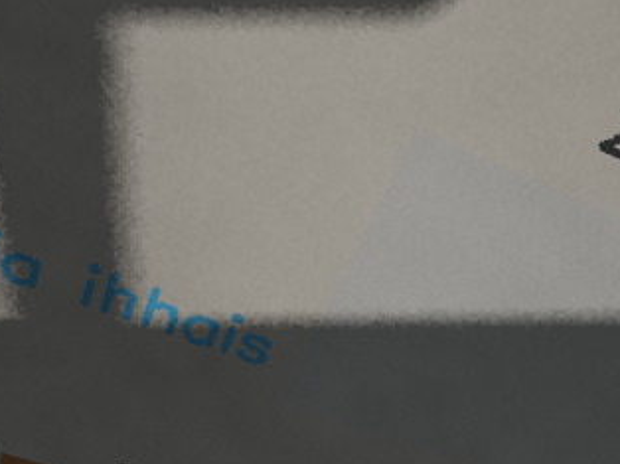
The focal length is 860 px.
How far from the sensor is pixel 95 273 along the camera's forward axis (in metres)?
0.107

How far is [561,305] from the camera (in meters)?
0.103

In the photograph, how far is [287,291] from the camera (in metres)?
0.106

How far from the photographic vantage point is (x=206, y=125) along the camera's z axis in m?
0.096

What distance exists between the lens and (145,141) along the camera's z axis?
0.097 meters

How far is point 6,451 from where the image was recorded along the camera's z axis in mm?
125

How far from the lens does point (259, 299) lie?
10.7 cm

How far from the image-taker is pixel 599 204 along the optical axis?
95mm

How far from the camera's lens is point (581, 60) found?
8.7 cm
